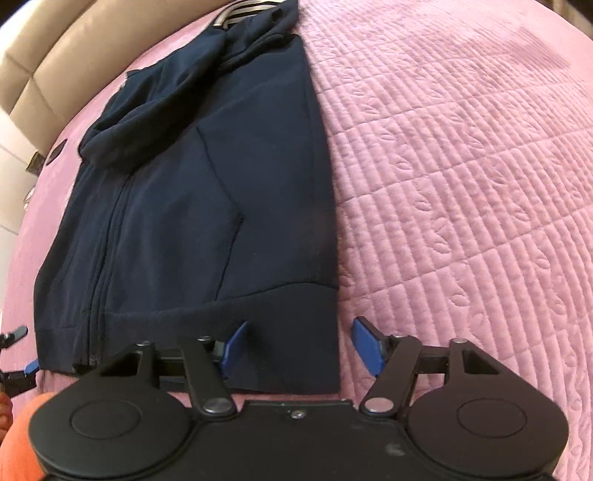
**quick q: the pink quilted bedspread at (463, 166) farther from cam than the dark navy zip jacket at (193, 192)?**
No

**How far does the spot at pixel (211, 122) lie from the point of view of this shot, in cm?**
That's 27.0 cm.

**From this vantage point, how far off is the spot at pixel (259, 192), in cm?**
Estimated at 19.2 cm.

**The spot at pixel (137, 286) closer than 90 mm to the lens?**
No

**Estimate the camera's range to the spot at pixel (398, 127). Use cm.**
Estimated at 19.7 cm.

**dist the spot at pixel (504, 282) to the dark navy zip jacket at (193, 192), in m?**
Around 0.242 m, point to point.

